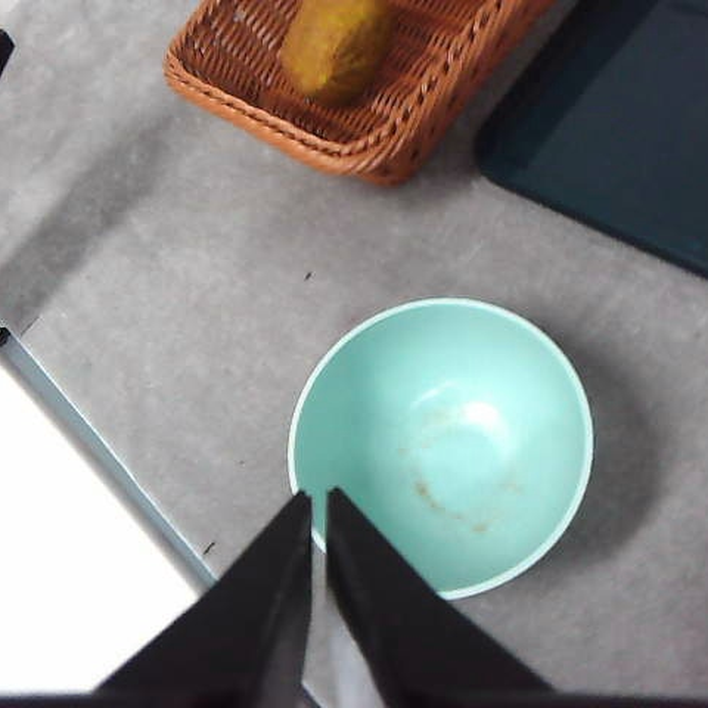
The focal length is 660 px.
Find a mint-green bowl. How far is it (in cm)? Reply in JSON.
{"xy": [443, 413], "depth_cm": 31.3}
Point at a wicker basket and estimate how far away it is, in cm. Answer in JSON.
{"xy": [223, 65], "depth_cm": 42.7}
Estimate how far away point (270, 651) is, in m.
0.076
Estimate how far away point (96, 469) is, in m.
0.388
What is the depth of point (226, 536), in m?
0.338
